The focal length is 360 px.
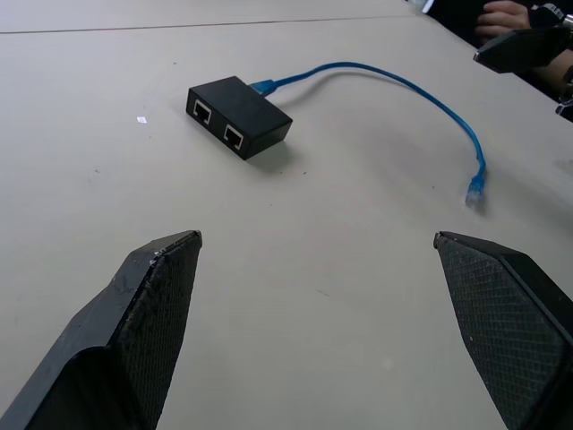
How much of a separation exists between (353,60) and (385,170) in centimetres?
17.1

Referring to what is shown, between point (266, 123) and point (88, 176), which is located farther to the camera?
point (266, 123)

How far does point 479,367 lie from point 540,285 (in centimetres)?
2.5

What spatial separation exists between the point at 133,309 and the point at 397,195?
0.735 ft

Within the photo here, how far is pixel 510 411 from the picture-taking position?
0.218 feet

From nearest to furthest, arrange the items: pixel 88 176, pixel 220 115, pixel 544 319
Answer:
1. pixel 544 319
2. pixel 88 176
3. pixel 220 115

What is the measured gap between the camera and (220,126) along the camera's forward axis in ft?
0.730

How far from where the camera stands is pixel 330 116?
292mm

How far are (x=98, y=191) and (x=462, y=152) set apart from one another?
314 millimetres

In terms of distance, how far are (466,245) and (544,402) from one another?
1.40 inches

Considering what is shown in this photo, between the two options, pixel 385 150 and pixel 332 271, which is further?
pixel 385 150

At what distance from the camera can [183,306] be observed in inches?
3.36

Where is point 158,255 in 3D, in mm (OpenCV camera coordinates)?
(-27, 8, 74)

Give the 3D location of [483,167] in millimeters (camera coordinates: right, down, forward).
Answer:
(182, -46, 324)

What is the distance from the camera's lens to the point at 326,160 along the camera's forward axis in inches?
9.96

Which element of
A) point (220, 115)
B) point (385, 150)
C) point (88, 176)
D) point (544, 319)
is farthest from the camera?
point (385, 150)

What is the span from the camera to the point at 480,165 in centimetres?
33.0

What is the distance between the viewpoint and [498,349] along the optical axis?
0.071 m

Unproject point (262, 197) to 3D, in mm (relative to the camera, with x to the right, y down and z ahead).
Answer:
(-14, -11, 207)

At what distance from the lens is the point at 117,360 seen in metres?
0.057

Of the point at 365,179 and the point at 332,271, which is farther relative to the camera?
the point at 365,179

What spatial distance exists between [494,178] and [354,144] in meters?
0.150

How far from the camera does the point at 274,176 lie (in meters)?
0.223
